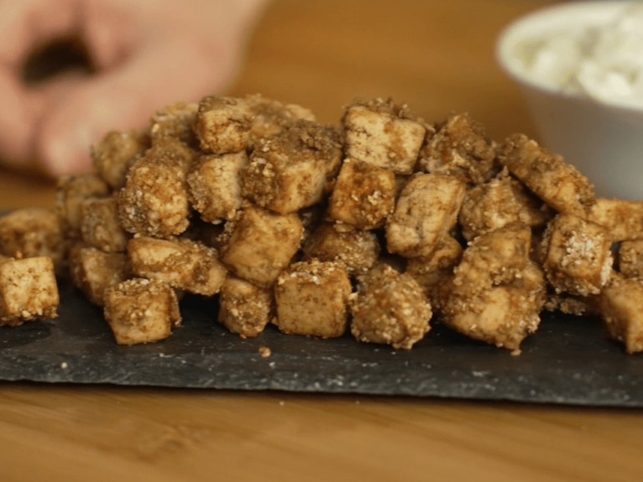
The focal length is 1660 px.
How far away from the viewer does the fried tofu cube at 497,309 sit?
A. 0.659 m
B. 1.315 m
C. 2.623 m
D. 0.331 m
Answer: D
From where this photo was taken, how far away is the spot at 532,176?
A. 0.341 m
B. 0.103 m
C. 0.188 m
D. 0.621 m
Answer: A
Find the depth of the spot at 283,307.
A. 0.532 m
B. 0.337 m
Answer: B
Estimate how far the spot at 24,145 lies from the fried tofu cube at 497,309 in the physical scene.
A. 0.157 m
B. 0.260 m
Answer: A
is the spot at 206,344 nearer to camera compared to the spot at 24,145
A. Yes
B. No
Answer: A
